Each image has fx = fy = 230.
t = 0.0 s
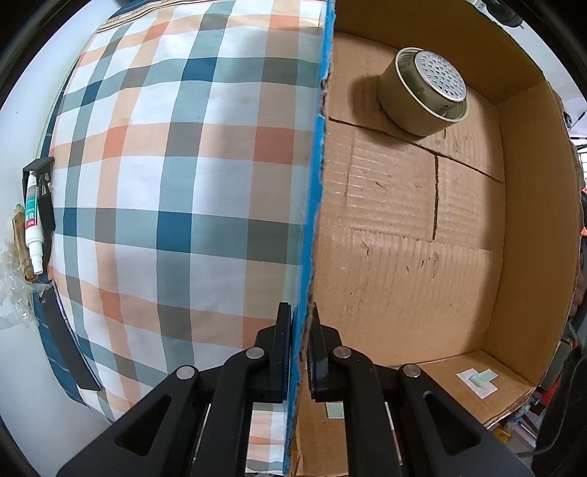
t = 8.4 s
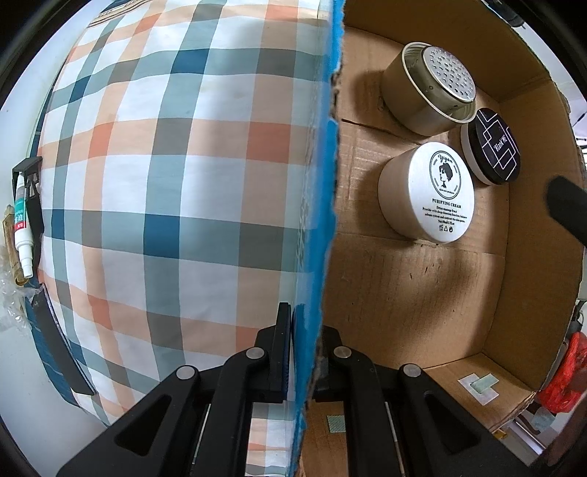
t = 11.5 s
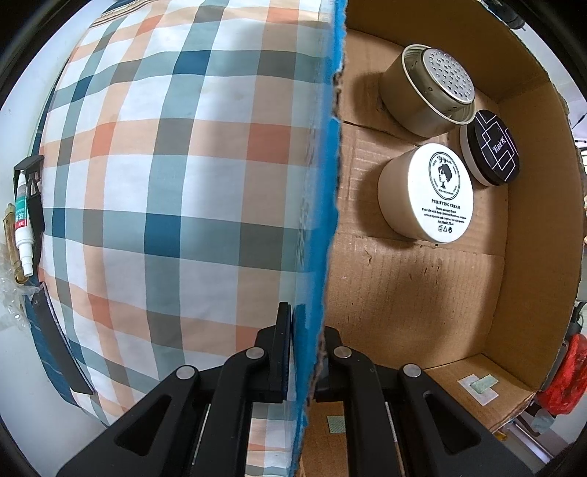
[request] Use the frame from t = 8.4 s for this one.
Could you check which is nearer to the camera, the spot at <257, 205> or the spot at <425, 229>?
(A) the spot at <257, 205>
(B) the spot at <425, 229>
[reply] B
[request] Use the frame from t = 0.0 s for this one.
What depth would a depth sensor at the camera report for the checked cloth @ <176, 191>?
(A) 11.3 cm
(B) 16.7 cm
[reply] B
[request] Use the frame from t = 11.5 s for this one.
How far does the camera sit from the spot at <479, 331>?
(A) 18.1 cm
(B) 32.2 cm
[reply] A
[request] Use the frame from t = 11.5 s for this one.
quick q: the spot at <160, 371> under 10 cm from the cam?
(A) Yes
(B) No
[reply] B
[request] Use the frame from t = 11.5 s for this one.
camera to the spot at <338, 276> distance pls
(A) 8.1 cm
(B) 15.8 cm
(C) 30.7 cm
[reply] B
